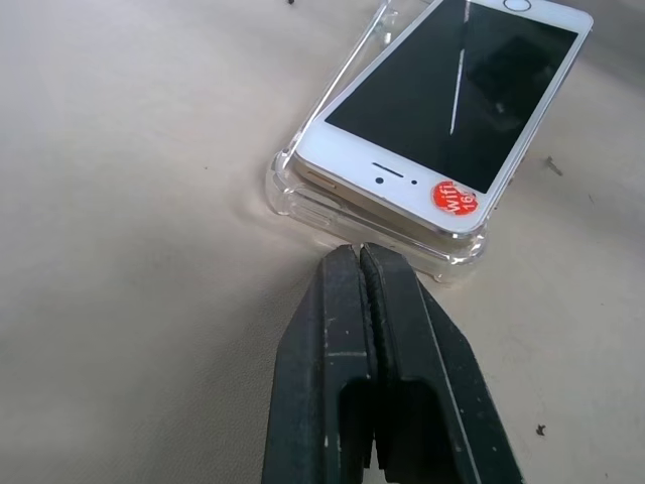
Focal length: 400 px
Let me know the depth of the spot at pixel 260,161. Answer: 12 centimetres.
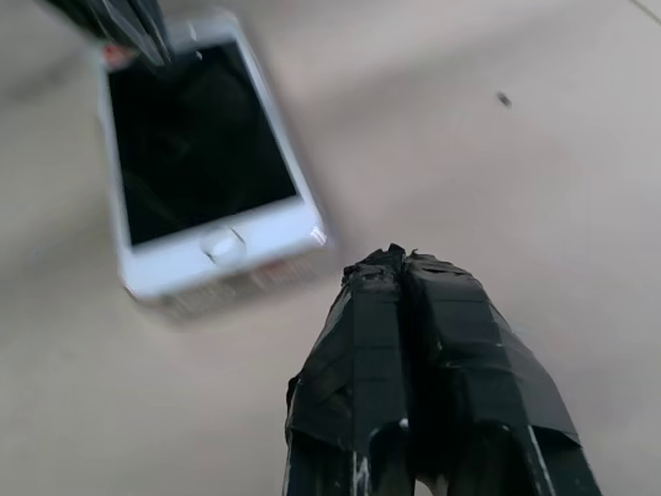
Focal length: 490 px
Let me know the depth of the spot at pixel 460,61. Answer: 18 centimetres.
